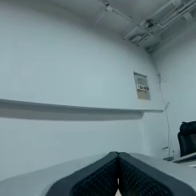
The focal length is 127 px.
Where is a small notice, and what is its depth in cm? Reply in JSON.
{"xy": [141, 86], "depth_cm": 231.7}
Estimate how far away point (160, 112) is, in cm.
248.3
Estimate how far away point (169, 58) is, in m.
2.643
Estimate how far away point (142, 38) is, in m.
2.576
